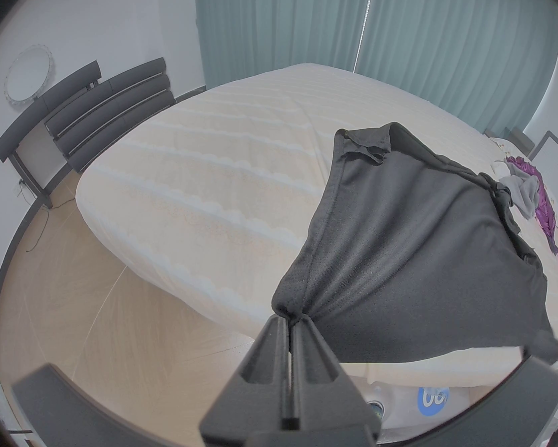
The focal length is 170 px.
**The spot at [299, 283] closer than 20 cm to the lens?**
yes

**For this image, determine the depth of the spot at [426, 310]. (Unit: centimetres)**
~11.4 cm

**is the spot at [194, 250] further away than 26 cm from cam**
no

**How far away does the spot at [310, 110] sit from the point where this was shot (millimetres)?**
~360 mm

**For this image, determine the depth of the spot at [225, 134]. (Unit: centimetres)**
~28.3 cm

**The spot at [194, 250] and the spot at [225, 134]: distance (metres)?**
~0.219 m

